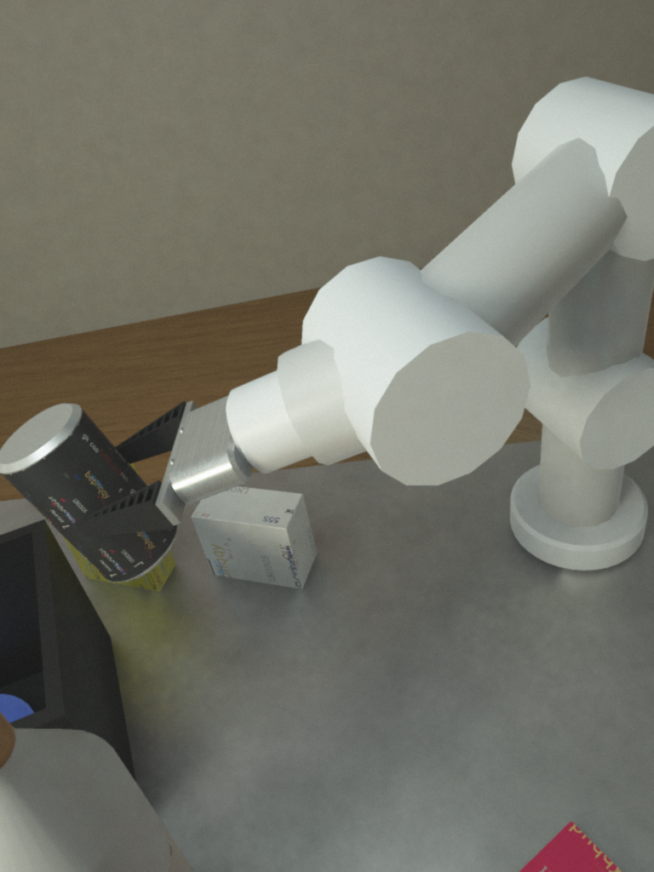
What's the distance from my viewpoint to point (45, 757)? Tell me briefly. Answer: Somewhere near 0.33 m.
So how far away from us is the box at pixel (256, 536) in this picture? Answer in a sentence. Answer: The box at pixel (256, 536) sits about 0.70 m away.
As seen in the photo, which lies farther from the camera: point (28, 22) or point (176, 501)? Tell me briefly. Answer: Looks like point (28, 22).
Estimate, in the real 3D scene, the distance from the box at pixel (256, 536) to the can at pixel (81, 486). Answer in a sentence. Answer: That's roughly 0.26 m.
